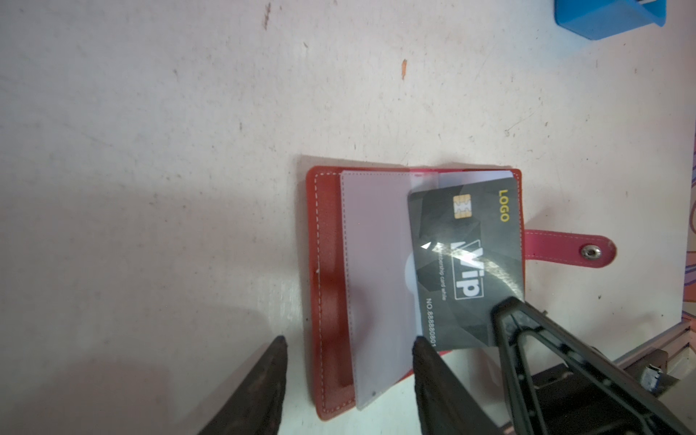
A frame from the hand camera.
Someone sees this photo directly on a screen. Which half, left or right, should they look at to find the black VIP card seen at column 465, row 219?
right
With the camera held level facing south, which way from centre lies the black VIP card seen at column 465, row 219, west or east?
west
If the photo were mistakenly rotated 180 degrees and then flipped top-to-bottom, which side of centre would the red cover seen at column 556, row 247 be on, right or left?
left
